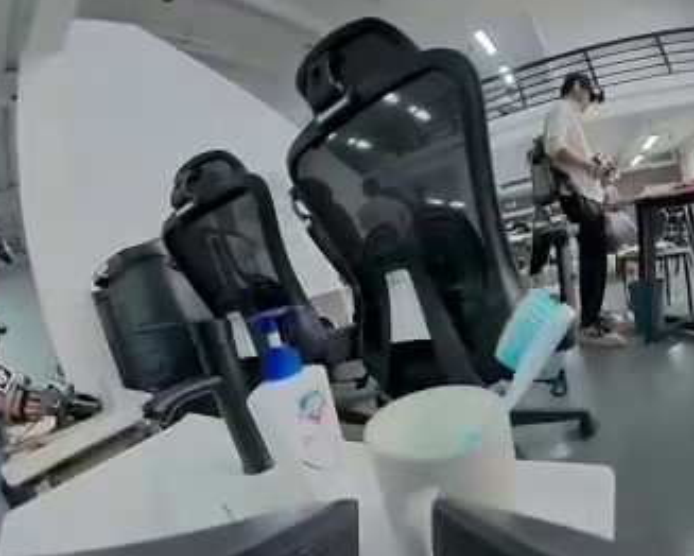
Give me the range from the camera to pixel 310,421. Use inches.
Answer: 9.0 in
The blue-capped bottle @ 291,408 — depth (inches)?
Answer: 8.8 in
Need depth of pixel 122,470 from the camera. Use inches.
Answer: 16.4 in
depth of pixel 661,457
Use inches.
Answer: 21.5 in
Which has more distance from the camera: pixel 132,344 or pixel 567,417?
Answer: Pixel 132,344
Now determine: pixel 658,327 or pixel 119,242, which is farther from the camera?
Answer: Pixel 119,242
